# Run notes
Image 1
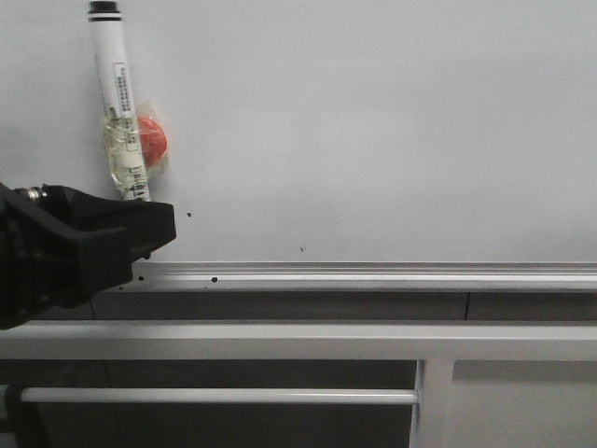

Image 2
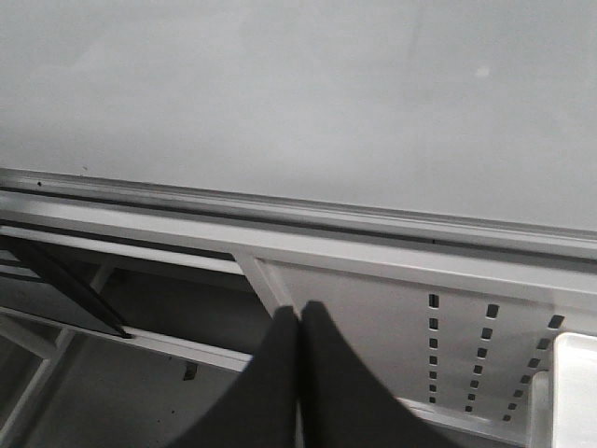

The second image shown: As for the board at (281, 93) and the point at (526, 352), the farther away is the point at (526, 352).
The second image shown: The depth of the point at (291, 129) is 22.8 centimetres.
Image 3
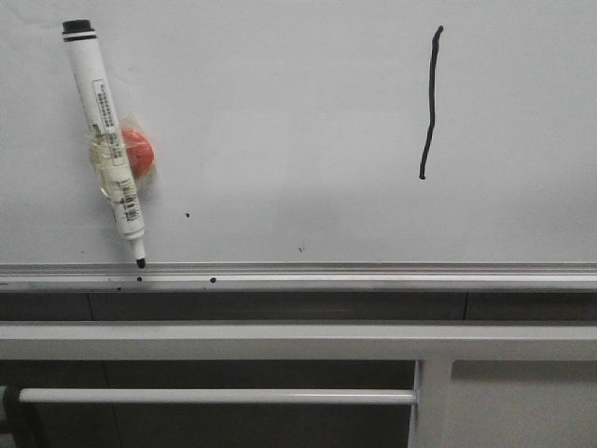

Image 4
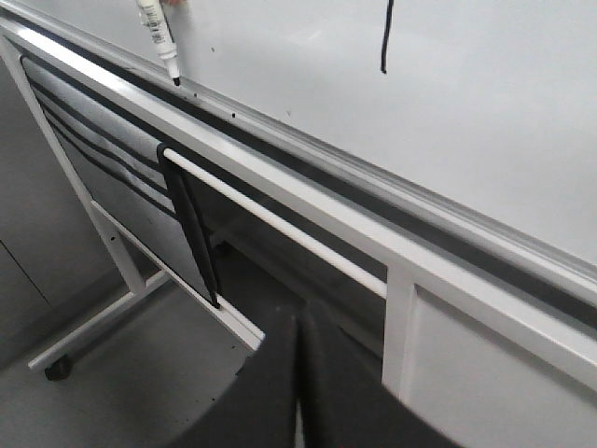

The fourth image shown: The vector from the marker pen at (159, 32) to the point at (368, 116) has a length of 16.5 centimetres.
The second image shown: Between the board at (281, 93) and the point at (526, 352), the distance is 28.3 centimetres.
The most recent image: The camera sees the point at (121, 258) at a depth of 111.8 centimetres.
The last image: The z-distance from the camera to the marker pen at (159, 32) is 31.2 centimetres.
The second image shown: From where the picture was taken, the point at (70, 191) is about 34.9 centimetres away.
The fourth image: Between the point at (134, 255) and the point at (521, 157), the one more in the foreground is the point at (521, 157).
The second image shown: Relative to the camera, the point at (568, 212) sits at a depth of 22.2 centimetres.
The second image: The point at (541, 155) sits 20.1 centimetres from the camera.
